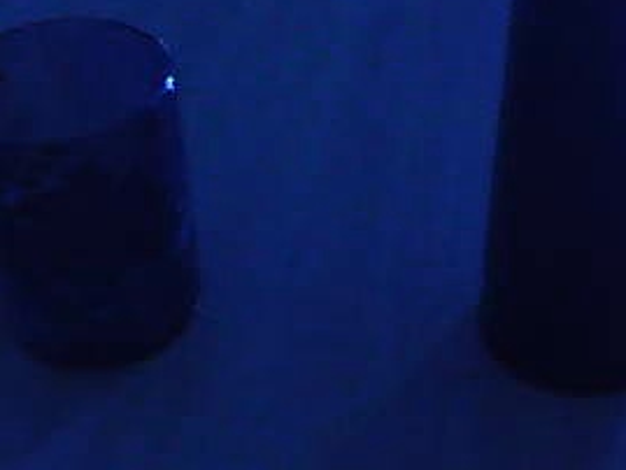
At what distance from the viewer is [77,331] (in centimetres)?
36.1

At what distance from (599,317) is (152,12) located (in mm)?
330

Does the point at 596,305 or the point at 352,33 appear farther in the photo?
the point at 352,33

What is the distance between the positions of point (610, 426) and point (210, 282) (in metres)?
0.15

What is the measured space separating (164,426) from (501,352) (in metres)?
0.12

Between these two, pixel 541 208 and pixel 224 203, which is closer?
pixel 541 208

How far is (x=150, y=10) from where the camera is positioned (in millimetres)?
573

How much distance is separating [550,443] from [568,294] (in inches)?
1.91

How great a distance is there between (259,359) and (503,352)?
0.08 m

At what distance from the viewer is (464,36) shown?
21.00 inches

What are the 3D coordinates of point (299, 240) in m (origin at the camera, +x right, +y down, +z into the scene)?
(-0.006, 0.002, 0.420)

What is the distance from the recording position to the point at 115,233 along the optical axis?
339 millimetres

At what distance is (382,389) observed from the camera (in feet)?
1.17

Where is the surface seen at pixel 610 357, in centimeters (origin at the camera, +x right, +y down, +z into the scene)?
(9.5, 3.9, 34.3)

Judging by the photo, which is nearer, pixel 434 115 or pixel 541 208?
pixel 541 208

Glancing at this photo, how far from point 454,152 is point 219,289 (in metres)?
0.13

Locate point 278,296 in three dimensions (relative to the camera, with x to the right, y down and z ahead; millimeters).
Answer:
(-13, 23, 395)

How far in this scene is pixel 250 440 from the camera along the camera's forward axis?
0.34 m

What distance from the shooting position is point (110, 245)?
1.120ft

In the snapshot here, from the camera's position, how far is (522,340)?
0.35 meters

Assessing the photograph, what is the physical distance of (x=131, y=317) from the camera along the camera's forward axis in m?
0.36
